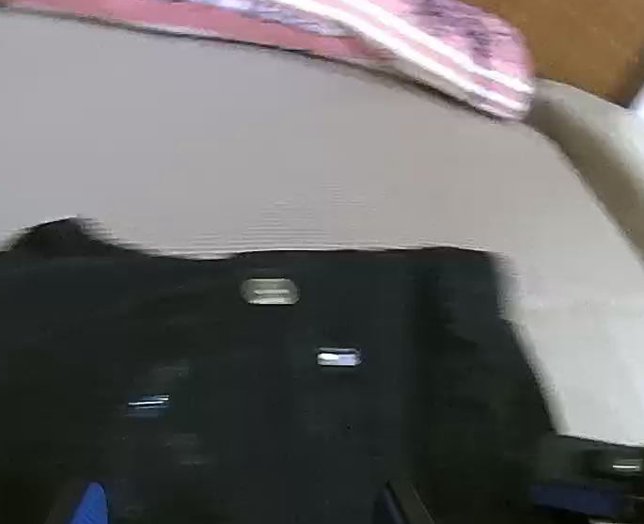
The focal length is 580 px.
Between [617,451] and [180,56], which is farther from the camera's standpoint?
[180,56]

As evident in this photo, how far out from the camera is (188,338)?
0.169 meters

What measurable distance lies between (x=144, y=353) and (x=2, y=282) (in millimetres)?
59

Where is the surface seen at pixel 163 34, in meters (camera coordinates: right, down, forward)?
(-0.118, -0.182, 0.420)

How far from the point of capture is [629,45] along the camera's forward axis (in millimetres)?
775

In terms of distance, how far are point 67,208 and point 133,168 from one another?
51 millimetres

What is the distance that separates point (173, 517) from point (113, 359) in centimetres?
5.0

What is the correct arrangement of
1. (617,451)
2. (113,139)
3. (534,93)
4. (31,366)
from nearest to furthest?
(31,366)
(617,451)
(113,139)
(534,93)

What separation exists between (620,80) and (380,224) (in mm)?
696

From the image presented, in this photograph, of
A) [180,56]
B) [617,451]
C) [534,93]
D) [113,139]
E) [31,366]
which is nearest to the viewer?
[31,366]

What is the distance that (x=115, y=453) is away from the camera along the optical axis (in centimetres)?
14.8

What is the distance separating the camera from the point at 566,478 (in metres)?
0.191

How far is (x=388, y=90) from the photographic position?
54.2 centimetres

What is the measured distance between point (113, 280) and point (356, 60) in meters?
0.409

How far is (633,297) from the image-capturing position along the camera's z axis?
52.4cm

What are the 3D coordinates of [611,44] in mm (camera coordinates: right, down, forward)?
(452, -342, 772)

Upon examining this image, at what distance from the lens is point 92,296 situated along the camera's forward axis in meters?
0.171

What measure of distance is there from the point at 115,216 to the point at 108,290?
0.100 meters

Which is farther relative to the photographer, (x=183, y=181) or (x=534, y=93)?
(x=534, y=93)

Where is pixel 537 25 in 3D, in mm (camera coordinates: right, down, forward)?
(312, -338, 738)

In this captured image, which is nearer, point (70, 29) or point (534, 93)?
point (70, 29)

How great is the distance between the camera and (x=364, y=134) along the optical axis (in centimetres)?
45.0

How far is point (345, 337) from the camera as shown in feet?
0.616
